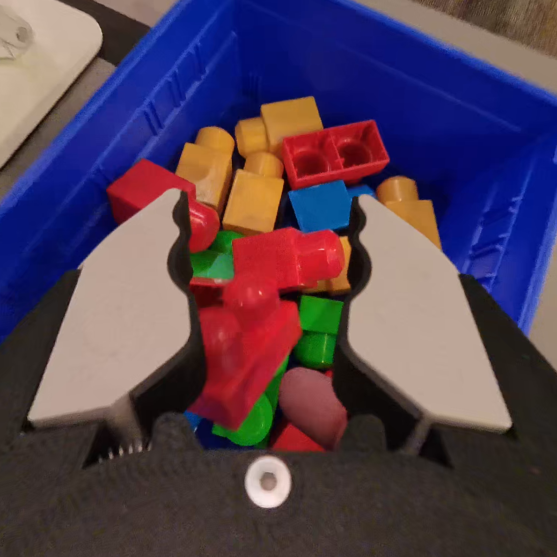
What's the z-distance of point (32, 278) from the camera?
=> 7.3 in.
Estimate the distance between the camera and point (196, 182).
=> 9.0 in.
Distance of point (124, 64) from the lens?
=> 6.5 in.
